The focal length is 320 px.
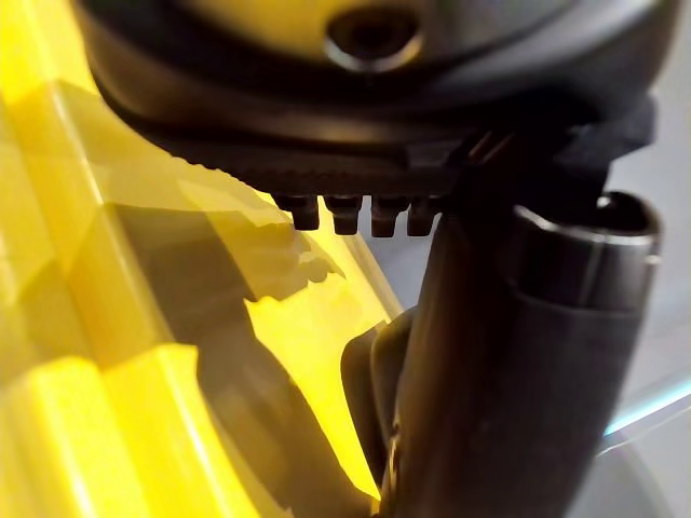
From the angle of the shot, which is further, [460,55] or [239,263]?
[239,263]

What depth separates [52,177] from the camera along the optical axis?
70 millimetres

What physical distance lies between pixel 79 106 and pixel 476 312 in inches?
4.08

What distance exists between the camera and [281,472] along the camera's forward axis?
0.255 feet

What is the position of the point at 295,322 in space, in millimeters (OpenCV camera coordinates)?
(-24, 16, 121)

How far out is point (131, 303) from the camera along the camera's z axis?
67mm

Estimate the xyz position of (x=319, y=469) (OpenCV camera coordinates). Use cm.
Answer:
(-1.1, 5.3, 9.0)

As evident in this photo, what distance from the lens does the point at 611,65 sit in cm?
4.2

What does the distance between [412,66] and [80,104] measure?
86 mm

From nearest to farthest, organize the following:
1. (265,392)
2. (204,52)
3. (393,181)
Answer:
(204,52)
(393,181)
(265,392)

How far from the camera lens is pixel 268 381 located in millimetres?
90

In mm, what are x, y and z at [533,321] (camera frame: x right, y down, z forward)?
(25, 6, 47)

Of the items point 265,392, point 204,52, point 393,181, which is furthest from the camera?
point 265,392

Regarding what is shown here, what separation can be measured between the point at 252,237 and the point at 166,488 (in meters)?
0.08

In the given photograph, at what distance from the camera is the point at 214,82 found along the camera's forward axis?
0.04 m

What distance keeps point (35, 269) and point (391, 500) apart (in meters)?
0.09

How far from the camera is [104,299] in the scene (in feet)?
0.22

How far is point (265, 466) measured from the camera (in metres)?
0.07

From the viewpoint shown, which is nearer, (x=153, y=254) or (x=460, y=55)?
(x=460, y=55)

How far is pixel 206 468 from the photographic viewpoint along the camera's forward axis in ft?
0.21

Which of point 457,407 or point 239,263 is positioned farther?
point 239,263

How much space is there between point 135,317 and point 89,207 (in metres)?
0.03

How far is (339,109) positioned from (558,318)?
0.04 metres
